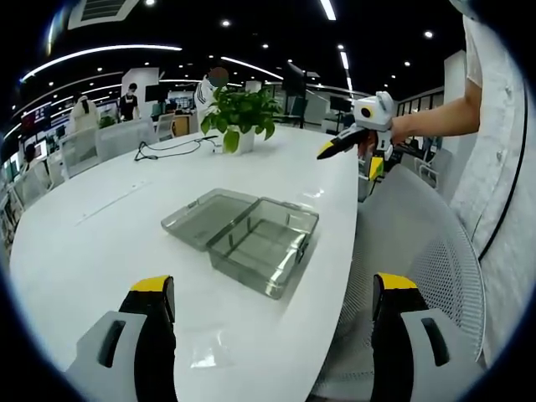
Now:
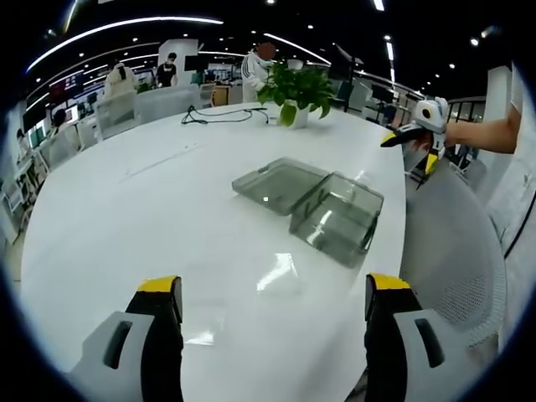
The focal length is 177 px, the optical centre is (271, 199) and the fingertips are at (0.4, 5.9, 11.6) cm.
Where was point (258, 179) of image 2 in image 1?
[188, 215]
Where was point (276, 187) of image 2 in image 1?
[205, 221]
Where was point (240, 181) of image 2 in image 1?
[169, 219]
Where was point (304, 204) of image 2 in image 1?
[226, 237]
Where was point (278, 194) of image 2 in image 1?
[202, 230]
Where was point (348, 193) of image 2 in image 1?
[282, 216]
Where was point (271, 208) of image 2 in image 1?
[193, 246]
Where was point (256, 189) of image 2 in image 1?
[185, 226]
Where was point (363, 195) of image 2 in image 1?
[296, 217]
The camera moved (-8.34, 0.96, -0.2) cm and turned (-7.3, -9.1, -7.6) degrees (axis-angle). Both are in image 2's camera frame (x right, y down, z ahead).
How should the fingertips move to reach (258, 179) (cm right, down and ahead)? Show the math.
In image 1: (188, 215)
Lens distortion: too large to triangulate
Estimated depth ~ 32.4 cm
Right of the camera = (x - centre x) * depth / focal length = (258 - 271) * 32.4 / 177 = -2.4 cm
Down from the camera = (y - centre y) * depth / focal length = (179 - 199) * 32.4 / 177 = -3.7 cm
Offset = (right, down, depth) - fingertips = (-2.4, -3.7, 32.4) - (0.4, 5.9, 11.6) = (-2.8, -9.6, 20.8) cm
Would closing now pinch that exact spot? no
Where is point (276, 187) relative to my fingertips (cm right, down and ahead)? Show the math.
In image 1: (205, 221)
Lens distortion: too large to triangulate
Estimated depth ~ 30.7 cm
Right of the camera = (x - centre x) * depth / focal length = (276 - 271) * 30.7 / 177 = 0.9 cm
Down from the camera = (y - centre y) * depth / focal length = (187 - 199) * 30.7 / 177 = -2.1 cm
Offset = (right, down, depth) - fingertips = (0.9, -2.1, 30.7) - (0.4, 5.9, 11.6) = (0.5, -8.0, 19.1) cm
Would closing now pinch that exact spot? no
